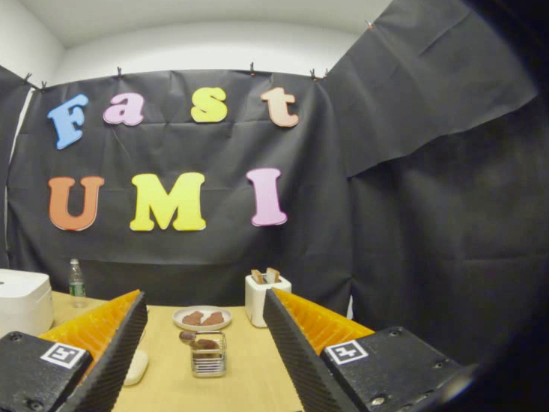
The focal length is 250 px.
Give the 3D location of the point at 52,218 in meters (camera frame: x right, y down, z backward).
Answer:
(-1.039, 0.081, -0.775)

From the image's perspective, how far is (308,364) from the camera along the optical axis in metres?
0.08

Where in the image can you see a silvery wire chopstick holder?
[208,359]

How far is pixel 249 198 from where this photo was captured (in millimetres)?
1109

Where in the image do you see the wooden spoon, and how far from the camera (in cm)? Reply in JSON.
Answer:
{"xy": [190, 336], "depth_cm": 33.4}

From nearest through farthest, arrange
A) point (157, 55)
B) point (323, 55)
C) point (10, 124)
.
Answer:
point (10, 124) < point (157, 55) < point (323, 55)

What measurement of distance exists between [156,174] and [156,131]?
0.27m

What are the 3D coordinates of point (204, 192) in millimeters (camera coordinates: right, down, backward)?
(-325, -69, -1078)

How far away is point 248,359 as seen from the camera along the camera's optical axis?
1.621 ft

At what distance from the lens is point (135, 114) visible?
101.8cm

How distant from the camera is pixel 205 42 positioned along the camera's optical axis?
154.6 cm

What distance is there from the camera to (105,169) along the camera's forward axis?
933 millimetres

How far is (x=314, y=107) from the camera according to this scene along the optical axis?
1285 mm

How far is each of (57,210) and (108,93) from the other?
0.82 metres

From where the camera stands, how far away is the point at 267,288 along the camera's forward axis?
70.7cm

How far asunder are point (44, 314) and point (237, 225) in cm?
86.7

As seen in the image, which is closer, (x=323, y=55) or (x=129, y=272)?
(x=129, y=272)

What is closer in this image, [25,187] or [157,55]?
[25,187]

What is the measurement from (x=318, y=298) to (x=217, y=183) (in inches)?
32.42
